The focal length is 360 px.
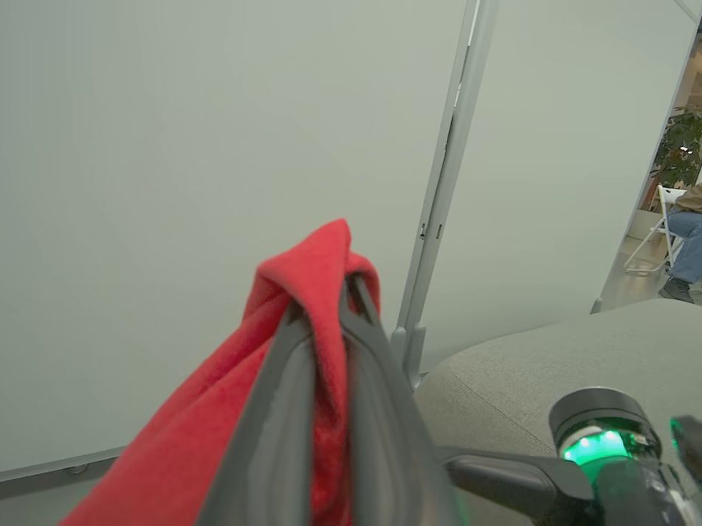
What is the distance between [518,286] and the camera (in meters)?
1.089

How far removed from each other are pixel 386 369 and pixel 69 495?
0.800 m

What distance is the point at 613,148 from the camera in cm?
108.8

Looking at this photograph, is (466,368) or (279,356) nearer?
(279,356)

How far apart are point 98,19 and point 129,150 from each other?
0.518ft

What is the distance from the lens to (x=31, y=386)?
0.487m

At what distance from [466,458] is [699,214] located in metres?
3.023

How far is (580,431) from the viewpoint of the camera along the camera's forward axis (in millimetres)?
164

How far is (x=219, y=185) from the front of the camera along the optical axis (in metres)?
0.542

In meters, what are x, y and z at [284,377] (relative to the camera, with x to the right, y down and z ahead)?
(-0.012, 0.021, 0.067)

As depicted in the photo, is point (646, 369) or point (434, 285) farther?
point (434, 285)

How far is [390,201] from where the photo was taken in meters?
0.743

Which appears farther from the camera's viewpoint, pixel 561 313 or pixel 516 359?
pixel 561 313

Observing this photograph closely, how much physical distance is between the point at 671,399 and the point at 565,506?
0.564 meters

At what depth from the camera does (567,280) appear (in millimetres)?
1225

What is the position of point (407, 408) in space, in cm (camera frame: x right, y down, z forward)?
(1.0, 2.5, 6.5)

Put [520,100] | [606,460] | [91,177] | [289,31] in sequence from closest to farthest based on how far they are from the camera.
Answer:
[606,460], [91,177], [289,31], [520,100]

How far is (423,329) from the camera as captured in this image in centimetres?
93.1

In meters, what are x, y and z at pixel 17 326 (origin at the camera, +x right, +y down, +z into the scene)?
(-0.466, 0.091, 0.454)

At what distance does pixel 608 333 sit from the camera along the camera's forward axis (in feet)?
2.439

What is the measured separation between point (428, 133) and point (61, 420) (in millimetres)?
835

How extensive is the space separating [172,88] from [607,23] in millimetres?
1030

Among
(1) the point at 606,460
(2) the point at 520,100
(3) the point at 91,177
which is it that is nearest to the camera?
(1) the point at 606,460
